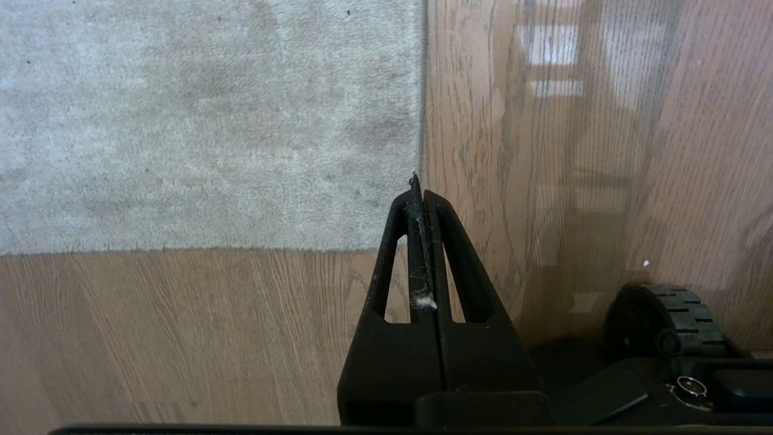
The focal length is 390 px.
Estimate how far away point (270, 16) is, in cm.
41.0
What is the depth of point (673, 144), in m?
0.465
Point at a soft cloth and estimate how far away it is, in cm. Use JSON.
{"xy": [210, 119], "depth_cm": 45.3}
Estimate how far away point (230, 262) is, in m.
0.535
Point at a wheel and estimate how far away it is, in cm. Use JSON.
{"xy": [653, 312], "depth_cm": 46.6}
